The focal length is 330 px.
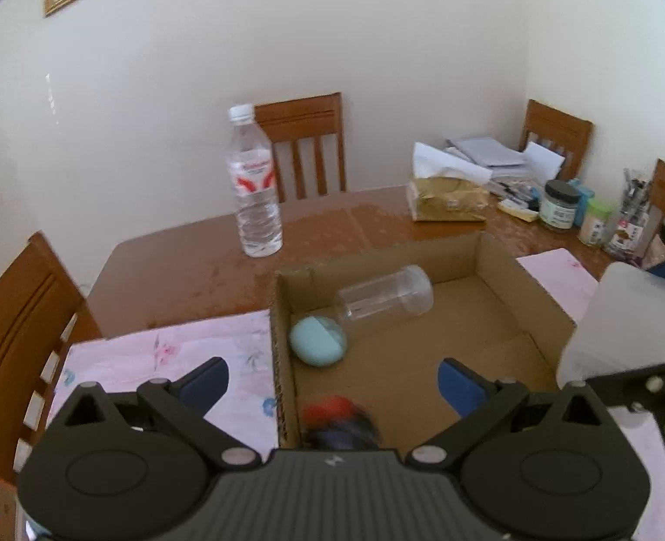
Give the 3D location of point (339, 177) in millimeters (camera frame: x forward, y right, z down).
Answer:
(1211, 25, -356)

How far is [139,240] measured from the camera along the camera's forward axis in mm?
572

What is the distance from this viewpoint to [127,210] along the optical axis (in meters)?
1.119

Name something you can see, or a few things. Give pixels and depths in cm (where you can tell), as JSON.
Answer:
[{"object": "table", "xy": [185, 270], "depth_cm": 47.1}, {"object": "cardboard box", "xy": [529, 291], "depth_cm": 28.2}, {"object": "clear jar", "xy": [385, 296]}]

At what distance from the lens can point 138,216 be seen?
1.151 meters

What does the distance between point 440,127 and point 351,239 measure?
3.400 feet

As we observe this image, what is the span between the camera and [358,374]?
11.29 inches

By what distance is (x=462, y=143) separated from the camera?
4.013 ft

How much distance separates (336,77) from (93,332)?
1.112 meters

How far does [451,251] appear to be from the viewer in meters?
0.355

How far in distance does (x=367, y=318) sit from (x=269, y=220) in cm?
22.2

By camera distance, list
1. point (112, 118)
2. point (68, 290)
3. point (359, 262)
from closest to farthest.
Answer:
1. point (359, 262)
2. point (68, 290)
3. point (112, 118)

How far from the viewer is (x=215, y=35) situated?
854mm

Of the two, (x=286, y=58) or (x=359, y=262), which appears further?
(x=286, y=58)

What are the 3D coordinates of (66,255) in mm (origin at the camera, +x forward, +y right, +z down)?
(1129, -1233, -85)

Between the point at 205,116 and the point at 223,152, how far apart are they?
16.1cm

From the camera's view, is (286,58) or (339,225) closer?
(339,225)

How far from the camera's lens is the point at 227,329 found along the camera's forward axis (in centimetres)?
35.6
